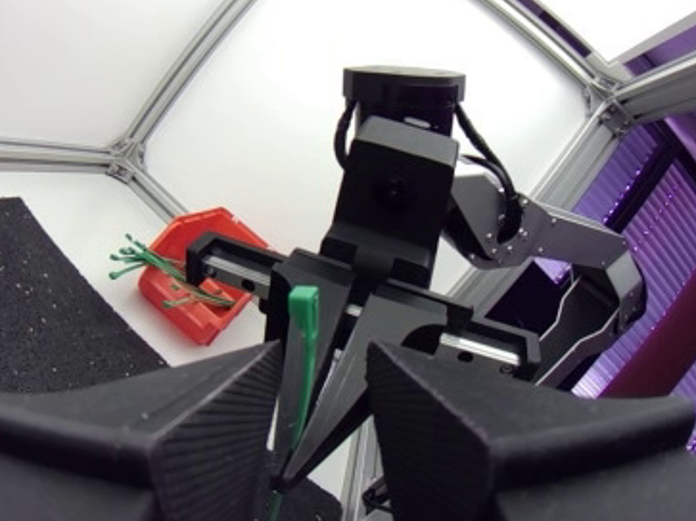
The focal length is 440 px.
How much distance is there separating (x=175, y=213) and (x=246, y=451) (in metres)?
0.827

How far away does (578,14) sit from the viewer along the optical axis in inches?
23.39

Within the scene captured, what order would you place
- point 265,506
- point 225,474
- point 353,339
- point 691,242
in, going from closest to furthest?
point 225,474 < point 353,339 < point 265,506 < point 691,242

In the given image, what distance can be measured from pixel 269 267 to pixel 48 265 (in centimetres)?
39.8

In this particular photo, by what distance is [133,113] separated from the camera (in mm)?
786

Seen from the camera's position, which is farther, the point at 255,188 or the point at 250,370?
the point at 255,188

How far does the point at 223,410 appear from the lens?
6.5 centimetres

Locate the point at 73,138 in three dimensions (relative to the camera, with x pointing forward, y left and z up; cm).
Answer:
(67.0, 50.8, 22.1)

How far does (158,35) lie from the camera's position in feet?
2.190

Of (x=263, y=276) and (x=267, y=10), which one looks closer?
(x=263, y=276)

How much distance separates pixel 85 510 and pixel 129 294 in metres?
0.583

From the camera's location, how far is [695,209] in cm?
223.9

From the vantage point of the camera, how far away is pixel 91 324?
422 millimetres

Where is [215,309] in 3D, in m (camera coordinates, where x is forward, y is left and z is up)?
(0.656, 0.206, -0.078)

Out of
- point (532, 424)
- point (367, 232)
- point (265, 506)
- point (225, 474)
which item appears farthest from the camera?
point (265, 506)

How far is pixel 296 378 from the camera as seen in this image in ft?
0.439

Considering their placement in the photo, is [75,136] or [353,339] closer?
[353,339]

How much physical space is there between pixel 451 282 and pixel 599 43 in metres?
0.540

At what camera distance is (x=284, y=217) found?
33.19 inches

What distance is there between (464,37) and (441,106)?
2.191 feet

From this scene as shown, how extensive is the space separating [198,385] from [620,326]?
522 mm

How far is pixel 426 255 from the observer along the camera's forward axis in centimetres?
18.4

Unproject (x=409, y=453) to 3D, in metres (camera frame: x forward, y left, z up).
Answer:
(0.073, -0.011, -0.035)
